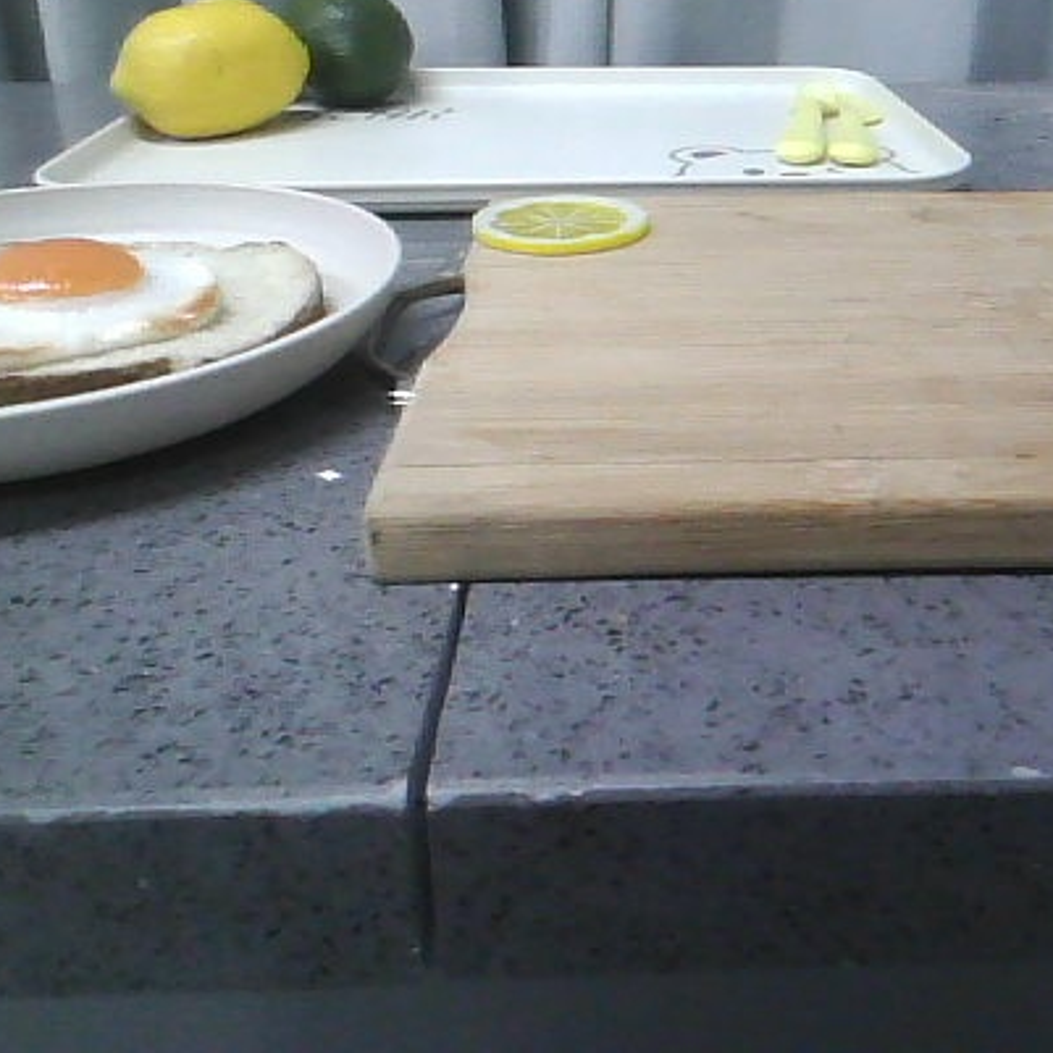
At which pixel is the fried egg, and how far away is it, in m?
(35, 292), 0.333 m
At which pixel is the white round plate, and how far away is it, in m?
(93, 426), 0.276 m
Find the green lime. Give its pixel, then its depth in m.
(363, 43), 0.657 m
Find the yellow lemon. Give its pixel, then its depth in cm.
(200, 66), 58.9 cm
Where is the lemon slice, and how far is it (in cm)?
(613, 224), 41.4 cm
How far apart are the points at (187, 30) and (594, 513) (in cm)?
44.4
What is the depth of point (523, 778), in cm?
20.6
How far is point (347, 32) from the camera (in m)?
0.654
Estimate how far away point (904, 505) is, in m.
0.257
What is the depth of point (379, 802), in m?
0.204
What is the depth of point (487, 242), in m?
0.406
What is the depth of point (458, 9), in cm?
76.7
